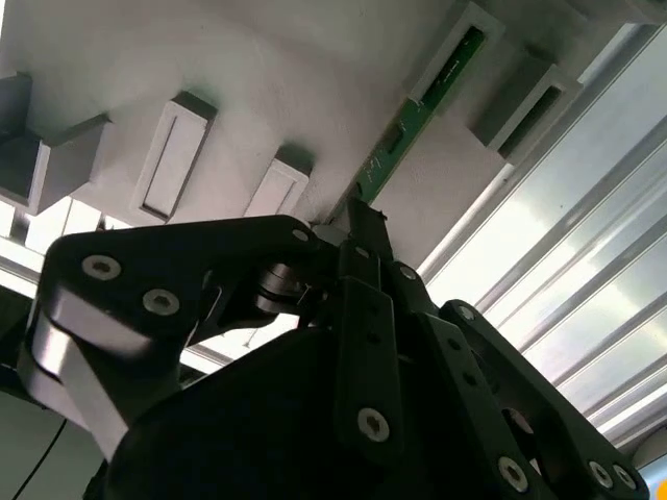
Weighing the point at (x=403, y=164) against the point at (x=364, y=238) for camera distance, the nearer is the point at (x=364, y=238).
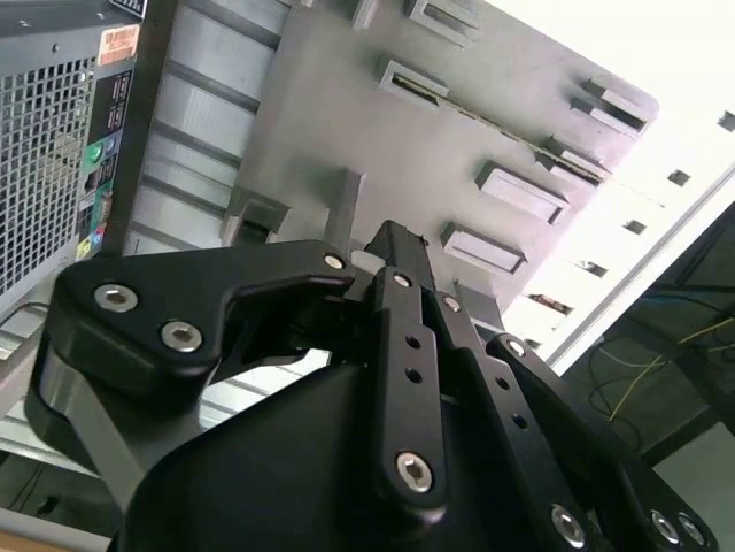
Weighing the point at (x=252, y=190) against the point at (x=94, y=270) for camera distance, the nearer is the point at (x=94, y=270).
